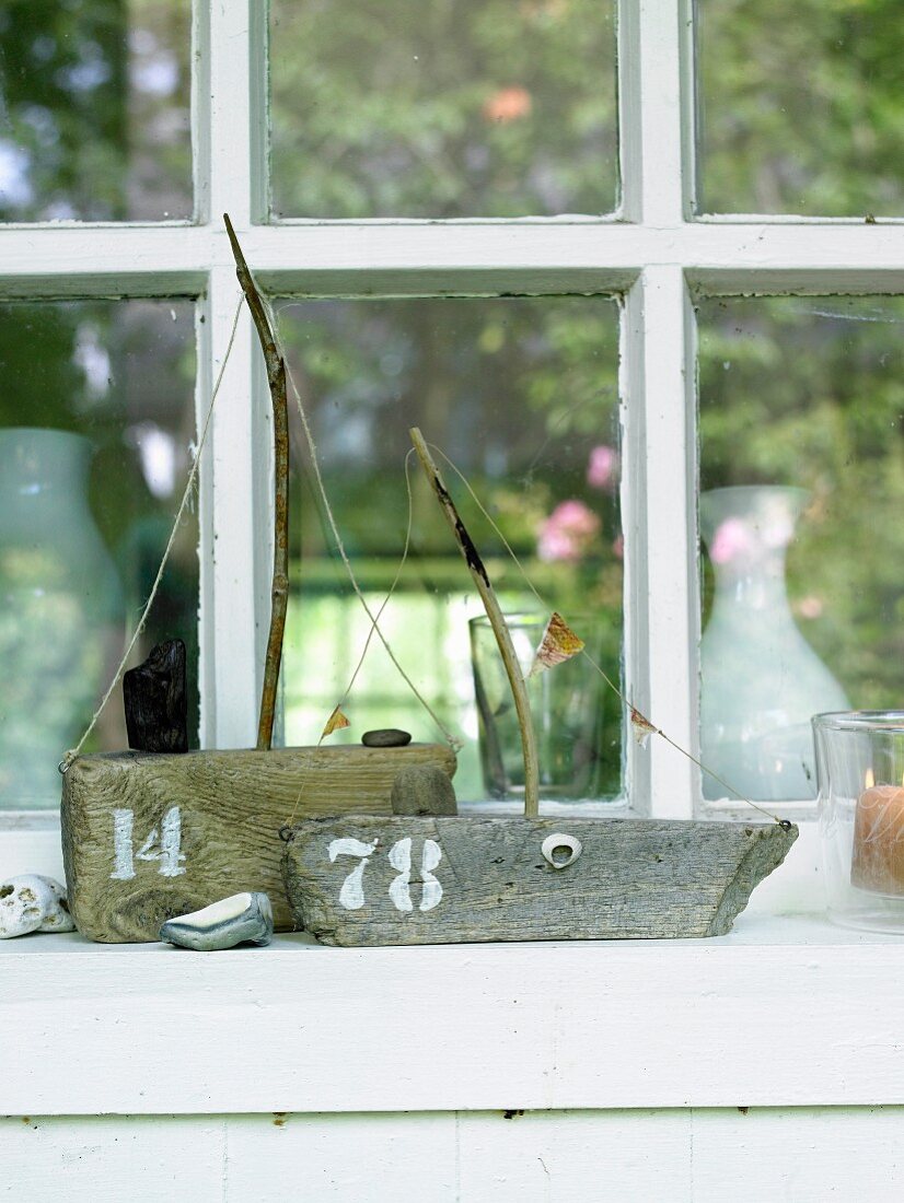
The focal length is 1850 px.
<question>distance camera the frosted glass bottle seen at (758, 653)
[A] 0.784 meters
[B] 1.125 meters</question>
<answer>B</answer>
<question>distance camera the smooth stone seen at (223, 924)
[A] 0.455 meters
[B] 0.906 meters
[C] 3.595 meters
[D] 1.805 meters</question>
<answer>B</answer>
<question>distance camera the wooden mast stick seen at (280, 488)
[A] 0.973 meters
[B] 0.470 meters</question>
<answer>A</answer>
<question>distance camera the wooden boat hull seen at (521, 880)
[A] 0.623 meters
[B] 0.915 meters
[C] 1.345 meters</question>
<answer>B</answer>
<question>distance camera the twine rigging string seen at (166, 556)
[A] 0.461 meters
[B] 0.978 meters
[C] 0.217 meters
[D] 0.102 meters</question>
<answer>B</answer>
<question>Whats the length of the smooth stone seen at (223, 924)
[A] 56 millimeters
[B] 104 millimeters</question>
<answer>A</answer>
